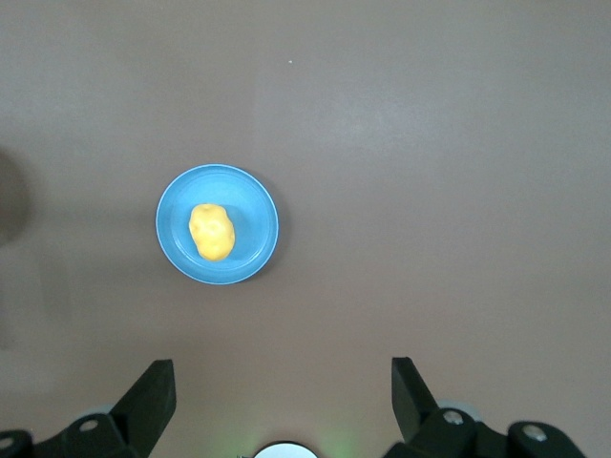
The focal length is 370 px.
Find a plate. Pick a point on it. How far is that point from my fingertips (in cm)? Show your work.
Where the fingertips would meet: at (283, 364), depth ≈ 16.4 cm
Plate: at (227, 186), depth ≈ 60.1 cm
Forward = object depth - fingertip depth = 60.1 - 16.4 = 43.7 cm
Right of the fingertips ≈ -11.9 cm
Down from the fingertips ≈ -13.1 cm
Distance = √(forward² + right² + down²) = √(43.7² + (-11.9)² + (-13.1)²) = 47.1 cm
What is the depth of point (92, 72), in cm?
57.2
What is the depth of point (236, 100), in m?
0.583
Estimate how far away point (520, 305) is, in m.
0.650
